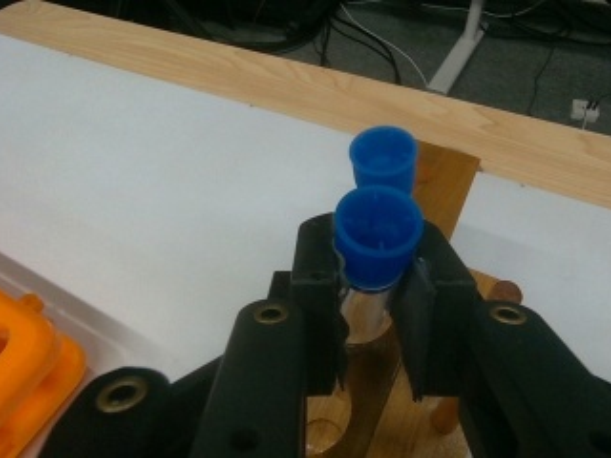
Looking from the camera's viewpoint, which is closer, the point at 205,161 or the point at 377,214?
the point at 377,214

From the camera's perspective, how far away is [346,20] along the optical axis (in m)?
1.668

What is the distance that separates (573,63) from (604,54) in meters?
0.128

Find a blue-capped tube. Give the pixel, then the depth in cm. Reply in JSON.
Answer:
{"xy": [379, 233], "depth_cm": 8.8}

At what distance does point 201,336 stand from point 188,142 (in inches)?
5.95

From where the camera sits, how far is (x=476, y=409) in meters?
0.068

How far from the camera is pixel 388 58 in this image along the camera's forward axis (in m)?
1.485

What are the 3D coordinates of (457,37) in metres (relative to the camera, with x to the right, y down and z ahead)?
(0.574, -0.725, 1.534)

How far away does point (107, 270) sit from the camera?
0.781 ft

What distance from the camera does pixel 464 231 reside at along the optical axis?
0.764 ft

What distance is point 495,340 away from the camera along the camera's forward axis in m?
0.063

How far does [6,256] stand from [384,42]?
155.8 centimetres

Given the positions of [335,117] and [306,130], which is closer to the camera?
[306,130]

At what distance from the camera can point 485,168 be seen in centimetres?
28.9

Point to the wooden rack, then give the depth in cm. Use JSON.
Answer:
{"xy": [443, 182], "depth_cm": 14.4}

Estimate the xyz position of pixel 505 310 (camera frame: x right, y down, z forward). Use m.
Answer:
(0.035, 0.014, 0.071)

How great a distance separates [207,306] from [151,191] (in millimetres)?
97

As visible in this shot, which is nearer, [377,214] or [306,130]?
[377,214]

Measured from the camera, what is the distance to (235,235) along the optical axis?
0.245 m
